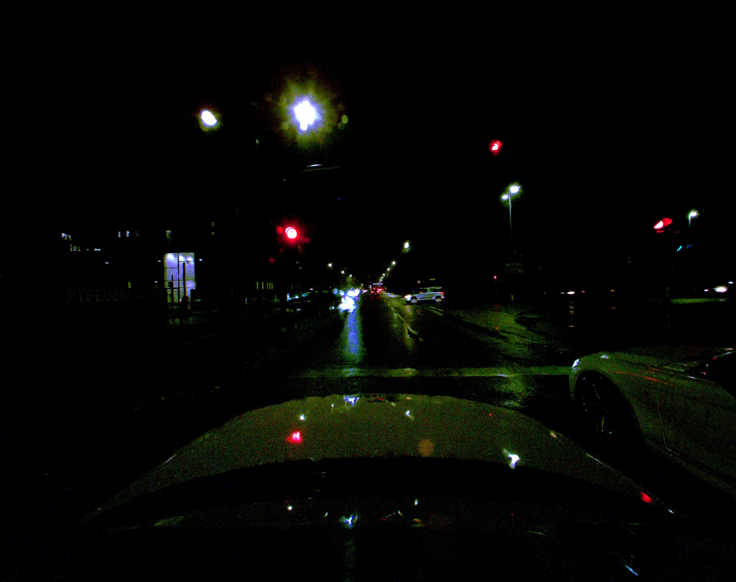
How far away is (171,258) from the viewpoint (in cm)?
2786

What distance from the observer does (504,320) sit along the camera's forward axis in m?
12.8

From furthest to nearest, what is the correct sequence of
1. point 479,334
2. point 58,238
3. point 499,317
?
1. point 499,317
2. point 479,334
3. point 58,238

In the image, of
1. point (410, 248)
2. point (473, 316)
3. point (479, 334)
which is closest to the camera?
point (479, 334)

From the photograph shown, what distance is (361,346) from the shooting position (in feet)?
25.4

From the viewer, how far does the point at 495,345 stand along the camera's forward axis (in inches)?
290

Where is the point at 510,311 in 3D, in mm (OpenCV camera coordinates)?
(8428, 1336, 16836)

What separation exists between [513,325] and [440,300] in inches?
646

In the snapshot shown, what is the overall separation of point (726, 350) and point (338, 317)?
1325 centimetres

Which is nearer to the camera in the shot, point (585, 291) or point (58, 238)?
point (58, 238)

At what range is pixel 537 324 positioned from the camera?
1137 cm

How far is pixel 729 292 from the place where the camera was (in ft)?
81.8

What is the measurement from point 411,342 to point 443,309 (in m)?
11.9

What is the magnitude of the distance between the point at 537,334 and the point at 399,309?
12.5 meters

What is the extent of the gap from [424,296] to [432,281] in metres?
19.7

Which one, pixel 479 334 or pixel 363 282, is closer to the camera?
pixel 479 334

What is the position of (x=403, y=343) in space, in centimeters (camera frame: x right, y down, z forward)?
(88, 154, 797)

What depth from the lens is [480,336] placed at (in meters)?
8.85

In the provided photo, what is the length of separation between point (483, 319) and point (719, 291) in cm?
3141

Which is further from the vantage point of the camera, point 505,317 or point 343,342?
point 505,317

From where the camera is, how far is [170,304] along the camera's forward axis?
32.7m

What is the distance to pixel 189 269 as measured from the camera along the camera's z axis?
28759 mm

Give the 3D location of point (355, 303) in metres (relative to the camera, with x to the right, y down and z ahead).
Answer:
(-2.78, 2.14, 42.30)
